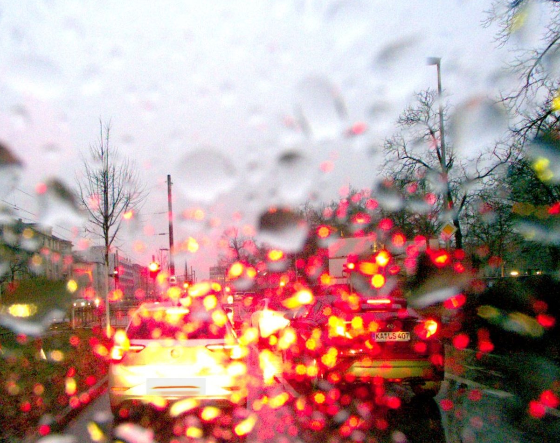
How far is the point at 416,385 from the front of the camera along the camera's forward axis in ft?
20.5

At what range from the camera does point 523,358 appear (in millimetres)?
10277

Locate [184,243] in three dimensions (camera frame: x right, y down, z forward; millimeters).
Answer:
(-6841, 1498, 31297)

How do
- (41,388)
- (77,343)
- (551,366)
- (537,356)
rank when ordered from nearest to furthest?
(41,388), (551,366), (537,356), (77,343)

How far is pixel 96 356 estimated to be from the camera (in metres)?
9.52

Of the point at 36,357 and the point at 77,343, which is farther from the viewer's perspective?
the point at 77,343

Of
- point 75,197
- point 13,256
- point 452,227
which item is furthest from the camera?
point 13,256

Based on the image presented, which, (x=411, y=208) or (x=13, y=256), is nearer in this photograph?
(x=411, y=208)

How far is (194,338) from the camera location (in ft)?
16.6

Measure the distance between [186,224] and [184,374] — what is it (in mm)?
27027

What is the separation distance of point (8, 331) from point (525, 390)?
20.5m

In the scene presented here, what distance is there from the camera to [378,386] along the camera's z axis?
19.8ft

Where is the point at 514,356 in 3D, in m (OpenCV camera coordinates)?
(5.01, 2.97, 10.61)

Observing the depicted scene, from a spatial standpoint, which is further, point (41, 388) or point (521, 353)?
point (521, 353)

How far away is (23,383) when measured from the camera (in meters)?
6.45

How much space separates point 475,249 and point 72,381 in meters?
12.5

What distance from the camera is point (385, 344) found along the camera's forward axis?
6.23m

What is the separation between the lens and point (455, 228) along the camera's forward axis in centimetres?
1524

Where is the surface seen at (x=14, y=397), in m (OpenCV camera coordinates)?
(-3.77, 2.44, 5.62)

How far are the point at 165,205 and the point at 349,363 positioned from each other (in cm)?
2660

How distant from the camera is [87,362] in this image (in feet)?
28.1

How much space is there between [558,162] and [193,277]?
83.7ft

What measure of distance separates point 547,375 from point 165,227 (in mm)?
25646
